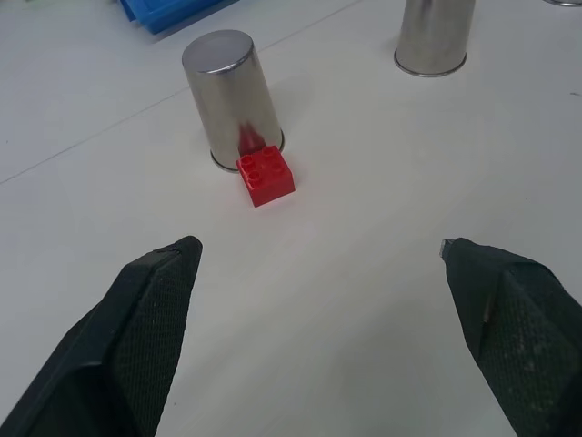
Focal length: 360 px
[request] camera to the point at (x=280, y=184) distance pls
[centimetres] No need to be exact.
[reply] It's roughly 26 centimetres from the lens.
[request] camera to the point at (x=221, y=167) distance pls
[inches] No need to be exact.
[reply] Its depth is about 11 inches.
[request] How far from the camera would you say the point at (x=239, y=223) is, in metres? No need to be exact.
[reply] I'd estimate 0.26 metres.
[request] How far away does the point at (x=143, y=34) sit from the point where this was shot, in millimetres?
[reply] Estimated at 439 millimetres.
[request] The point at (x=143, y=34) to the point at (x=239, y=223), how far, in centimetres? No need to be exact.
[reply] It's about 33 centimetres.
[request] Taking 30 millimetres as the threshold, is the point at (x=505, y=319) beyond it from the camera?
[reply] yep
